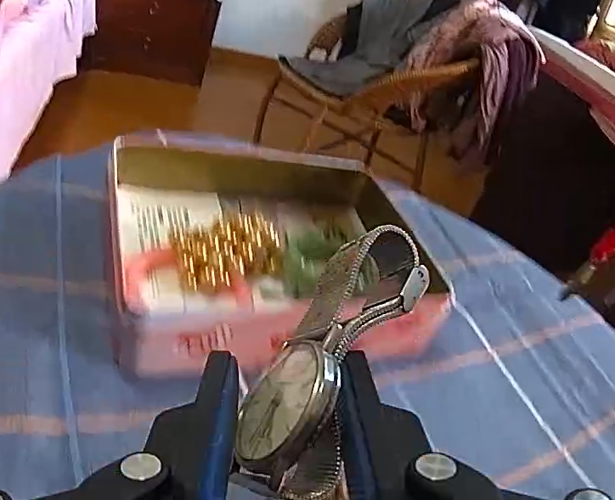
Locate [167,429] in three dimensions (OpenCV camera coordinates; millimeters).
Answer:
(-25, 33, 89)

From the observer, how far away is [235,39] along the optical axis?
2.414 m

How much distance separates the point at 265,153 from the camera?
377 mm

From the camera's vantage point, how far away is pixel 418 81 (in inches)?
45.07

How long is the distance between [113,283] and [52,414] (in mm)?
77

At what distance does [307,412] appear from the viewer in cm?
10.6

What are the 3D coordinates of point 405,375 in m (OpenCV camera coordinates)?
(0.061, 0.077, 0.312)

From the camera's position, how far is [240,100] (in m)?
2.177

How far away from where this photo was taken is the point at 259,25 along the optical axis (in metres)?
2.397

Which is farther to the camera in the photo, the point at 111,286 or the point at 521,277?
the point at 521,277

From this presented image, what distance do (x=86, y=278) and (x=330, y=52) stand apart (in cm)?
146.6

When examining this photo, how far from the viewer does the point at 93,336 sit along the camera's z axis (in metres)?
0.259

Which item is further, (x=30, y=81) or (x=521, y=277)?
(x=30, y=81)

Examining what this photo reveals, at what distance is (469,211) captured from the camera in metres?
1.948

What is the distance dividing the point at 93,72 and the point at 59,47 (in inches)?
26.69

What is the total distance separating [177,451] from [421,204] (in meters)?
0.424

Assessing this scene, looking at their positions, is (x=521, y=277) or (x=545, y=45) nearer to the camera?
(x=521, y=277)

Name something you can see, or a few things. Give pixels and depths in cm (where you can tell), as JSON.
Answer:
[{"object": "mesh strap", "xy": [363, 276]}, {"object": "silver wristwatch", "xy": [286, 412], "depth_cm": 10.8}, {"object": "small dark pendant", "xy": [588, 280]}, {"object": "pink tin box", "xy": [193, 344], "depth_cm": 25.0}]
